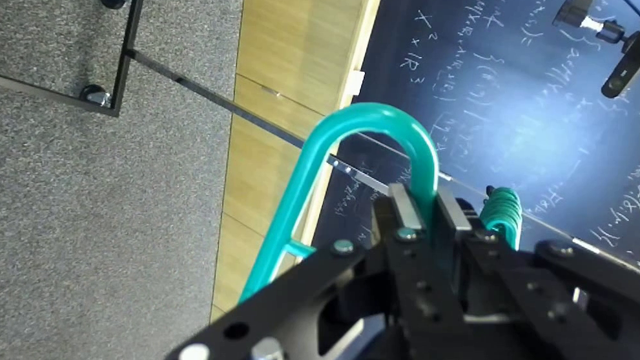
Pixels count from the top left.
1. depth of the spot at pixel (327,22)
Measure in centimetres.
About 240.8 centimetres.
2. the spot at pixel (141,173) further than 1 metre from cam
Yep.
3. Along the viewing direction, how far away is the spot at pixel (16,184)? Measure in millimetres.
The depth is 1715 millimetres.
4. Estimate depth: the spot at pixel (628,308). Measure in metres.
0.105 metres from the camera.
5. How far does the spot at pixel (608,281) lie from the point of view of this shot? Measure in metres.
About 0.109 metres.
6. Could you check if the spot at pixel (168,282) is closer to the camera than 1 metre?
Nope.
